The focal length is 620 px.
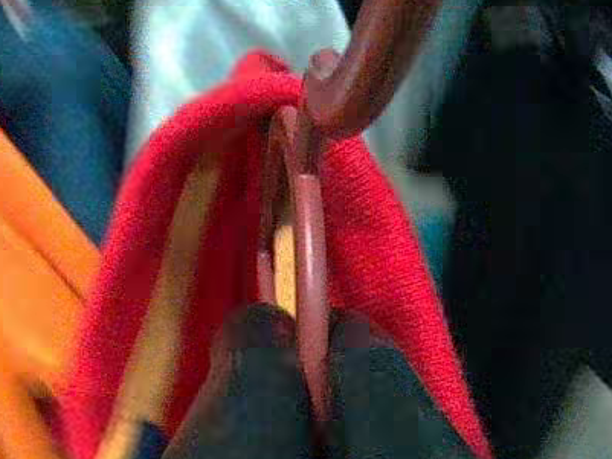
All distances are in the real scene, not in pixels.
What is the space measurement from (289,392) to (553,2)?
0.570 metres

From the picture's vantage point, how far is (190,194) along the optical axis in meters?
0.128

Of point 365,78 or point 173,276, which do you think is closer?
point 365,78

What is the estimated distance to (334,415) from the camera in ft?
0.225

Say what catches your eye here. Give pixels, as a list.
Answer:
- red hanger (377, 23)

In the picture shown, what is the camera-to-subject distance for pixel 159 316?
137 millimetres

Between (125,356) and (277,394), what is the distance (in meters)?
0.078

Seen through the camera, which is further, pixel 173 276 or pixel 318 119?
pixel 173 276

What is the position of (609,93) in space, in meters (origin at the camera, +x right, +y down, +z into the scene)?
(0.229, -0.102, 0.496)

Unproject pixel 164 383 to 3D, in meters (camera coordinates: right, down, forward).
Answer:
(-0.033, 0.036, 0.139)

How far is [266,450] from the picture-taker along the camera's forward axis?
0.060 metres

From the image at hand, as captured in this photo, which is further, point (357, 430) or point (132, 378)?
point (132, 378)

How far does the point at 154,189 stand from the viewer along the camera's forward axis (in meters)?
0.119

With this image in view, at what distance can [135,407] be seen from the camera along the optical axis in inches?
5.45

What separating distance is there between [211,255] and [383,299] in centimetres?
4.6

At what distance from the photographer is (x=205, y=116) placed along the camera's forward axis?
0.113 metres

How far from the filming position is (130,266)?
0.419 feet

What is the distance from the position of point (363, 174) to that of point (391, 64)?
0.043m
